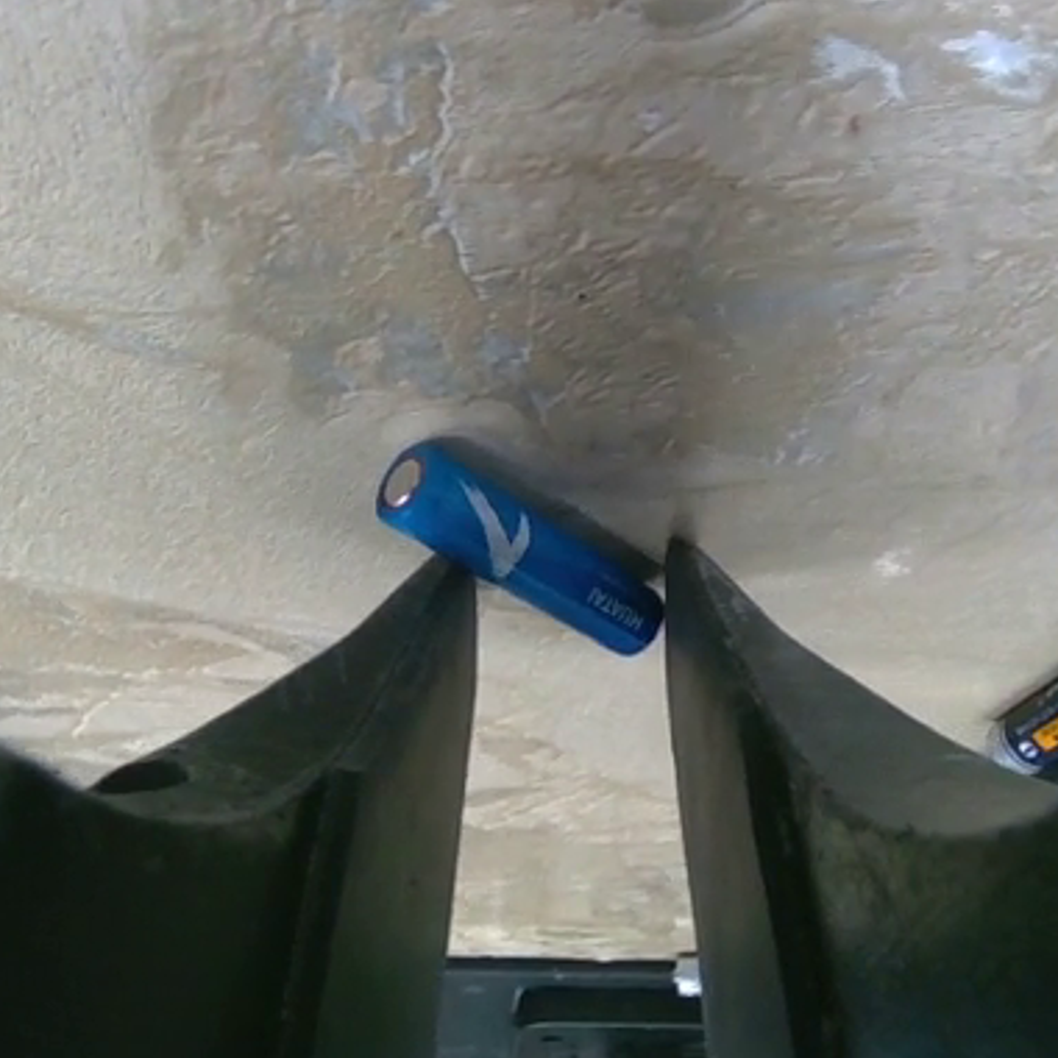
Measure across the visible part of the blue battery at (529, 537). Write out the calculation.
Actual size ≈ 1.2 cm
Edge pixels: (502, 587), (547, 507)
Size in pixels = sqrt((547 - 502)^2 + (587 - 507)^2) = 92 px
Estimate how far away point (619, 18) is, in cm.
8.9
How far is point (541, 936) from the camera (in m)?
0.276
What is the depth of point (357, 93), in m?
0.094
